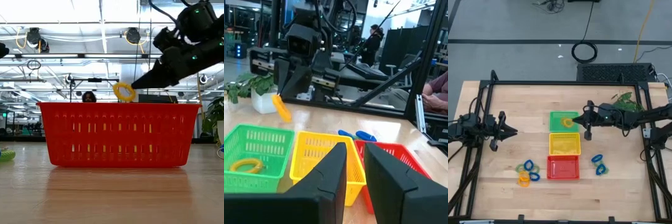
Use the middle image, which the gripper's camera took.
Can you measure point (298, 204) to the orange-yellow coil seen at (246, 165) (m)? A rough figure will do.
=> Estimated: 0.37 m.
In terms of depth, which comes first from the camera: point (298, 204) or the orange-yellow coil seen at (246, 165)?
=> Point (298, 204) is nearer.
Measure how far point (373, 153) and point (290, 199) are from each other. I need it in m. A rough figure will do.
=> approx 0.06 m
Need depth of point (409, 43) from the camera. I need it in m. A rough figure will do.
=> About 3.41 m from the camera.
